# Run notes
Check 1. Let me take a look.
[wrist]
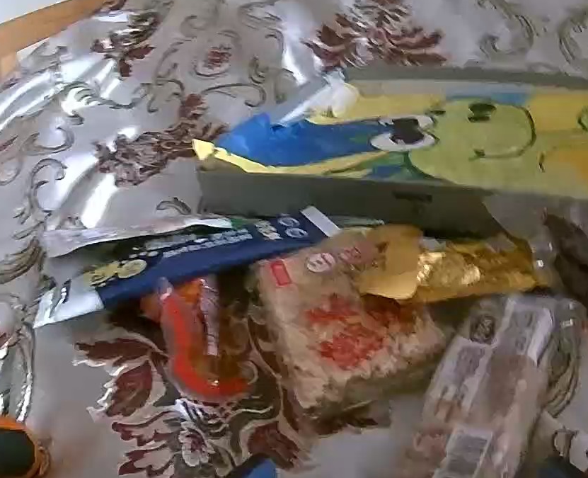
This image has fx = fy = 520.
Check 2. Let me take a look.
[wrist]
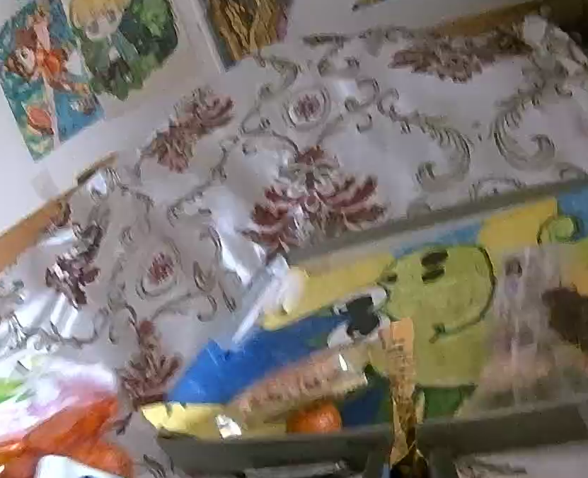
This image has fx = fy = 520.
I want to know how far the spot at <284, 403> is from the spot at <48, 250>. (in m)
0.618m
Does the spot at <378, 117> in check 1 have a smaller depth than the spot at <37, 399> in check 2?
No
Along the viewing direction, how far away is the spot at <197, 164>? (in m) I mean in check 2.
0.688m
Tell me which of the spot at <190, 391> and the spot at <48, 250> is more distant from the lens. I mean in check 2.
The spot at <48, 250>
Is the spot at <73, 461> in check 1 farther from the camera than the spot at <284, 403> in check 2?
No
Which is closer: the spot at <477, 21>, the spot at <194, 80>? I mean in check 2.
The spot at <477, 21>
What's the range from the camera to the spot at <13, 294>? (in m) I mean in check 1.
0.299m
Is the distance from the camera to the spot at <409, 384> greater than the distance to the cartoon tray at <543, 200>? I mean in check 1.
No
